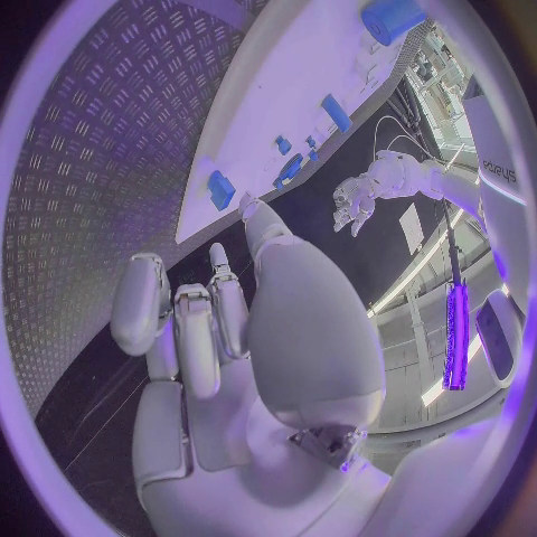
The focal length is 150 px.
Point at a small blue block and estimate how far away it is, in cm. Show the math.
Position in the image: (223, 190)
Endpoints: (211, 195), (230, 182)
Span in the image = sqrt((230 - 211)^2 + (195 - 182)^2) = 23 px
True span ≈ 2.0 cm
Depth = focal length * true span / span in the image = 150 * 2.0 / 23 = 13.0 cm
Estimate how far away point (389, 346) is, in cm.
215.4
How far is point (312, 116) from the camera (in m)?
0.141
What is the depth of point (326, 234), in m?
1.070
